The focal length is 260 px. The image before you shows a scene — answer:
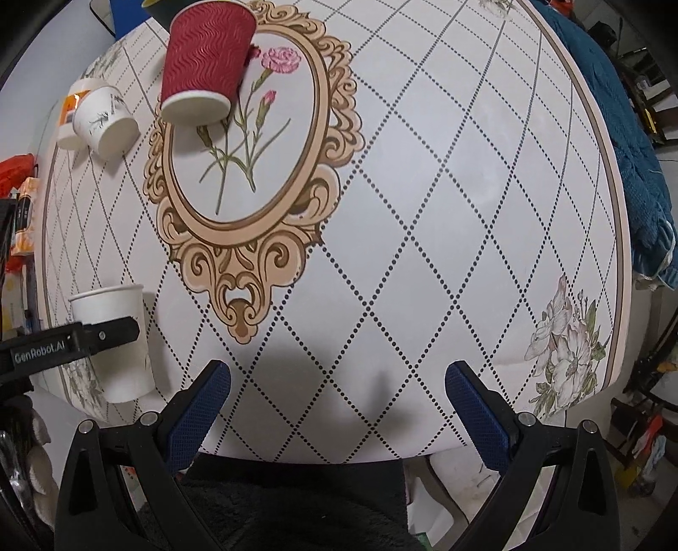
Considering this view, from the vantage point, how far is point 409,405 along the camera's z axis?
20.3cm

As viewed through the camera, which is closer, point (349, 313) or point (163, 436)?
point (163, 436)

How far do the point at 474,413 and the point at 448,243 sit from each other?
139mm

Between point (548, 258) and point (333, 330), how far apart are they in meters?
0.21

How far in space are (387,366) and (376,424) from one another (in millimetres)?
58

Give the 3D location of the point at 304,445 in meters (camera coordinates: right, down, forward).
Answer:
(-0.030, 0.147, 0.213)

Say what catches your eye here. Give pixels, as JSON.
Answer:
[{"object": "red ribbed cup", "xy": [203, 68]}, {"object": "white cup", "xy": [106, 121]}, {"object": "blue cloth", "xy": [627, 140]}]

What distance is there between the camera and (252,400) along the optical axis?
0.21 metres

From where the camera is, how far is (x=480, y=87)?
0.550ft

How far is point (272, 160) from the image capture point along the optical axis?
190 millimetres

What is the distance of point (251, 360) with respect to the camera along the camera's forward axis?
0.21m

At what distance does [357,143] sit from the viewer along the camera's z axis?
18.4 centimetres

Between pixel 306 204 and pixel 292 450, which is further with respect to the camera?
pixel 292 450

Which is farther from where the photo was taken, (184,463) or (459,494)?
(459,494)

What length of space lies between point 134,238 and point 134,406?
0.674 feet

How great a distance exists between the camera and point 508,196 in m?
0.18

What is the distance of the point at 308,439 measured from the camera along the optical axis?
8.36 inches

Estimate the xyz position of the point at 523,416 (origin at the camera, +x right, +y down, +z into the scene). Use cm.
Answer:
(6.2, 4.3, 6.3)
